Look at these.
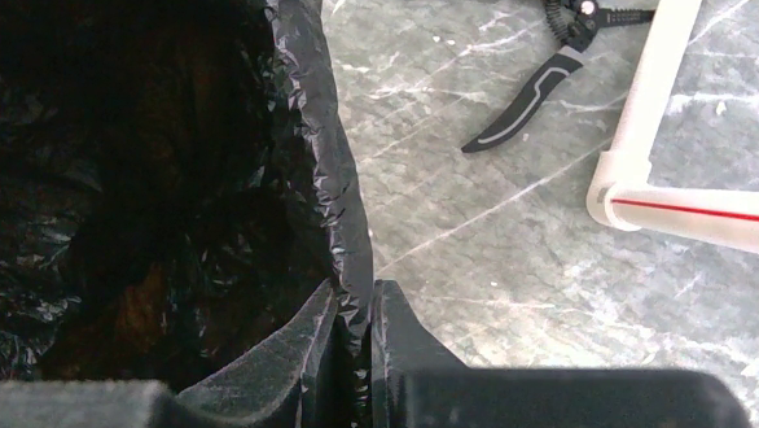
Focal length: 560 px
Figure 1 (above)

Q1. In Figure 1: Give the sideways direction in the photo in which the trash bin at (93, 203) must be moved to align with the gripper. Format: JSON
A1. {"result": "right"}

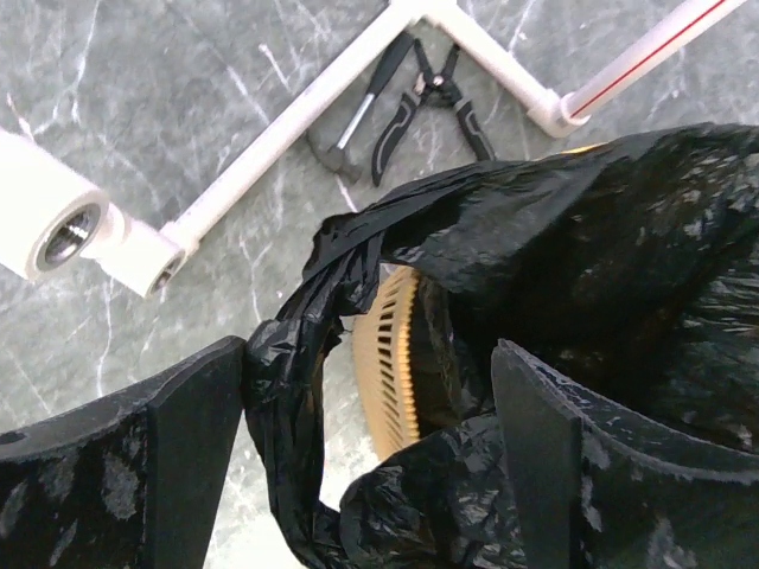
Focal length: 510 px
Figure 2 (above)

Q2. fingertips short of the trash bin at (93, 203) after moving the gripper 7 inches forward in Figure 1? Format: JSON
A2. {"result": false}

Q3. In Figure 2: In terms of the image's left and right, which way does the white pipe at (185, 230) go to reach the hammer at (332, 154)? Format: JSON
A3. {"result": "right"}

